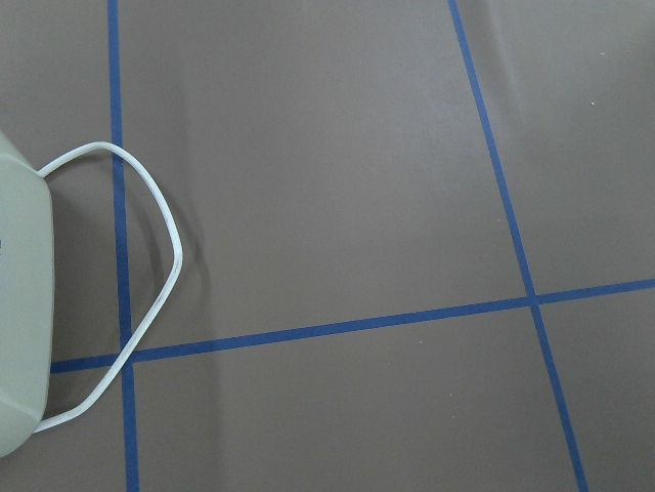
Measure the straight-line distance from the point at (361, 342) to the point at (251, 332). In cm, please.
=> About 10.6 centimeters apart.
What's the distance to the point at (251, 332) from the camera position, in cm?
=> Roughly 44.1 centimeters.
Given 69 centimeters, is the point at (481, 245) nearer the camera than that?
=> yes
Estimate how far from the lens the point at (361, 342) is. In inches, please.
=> 18.0 inches or so.
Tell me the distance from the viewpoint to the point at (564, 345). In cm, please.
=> I'd estimate 49.3 centimeters.
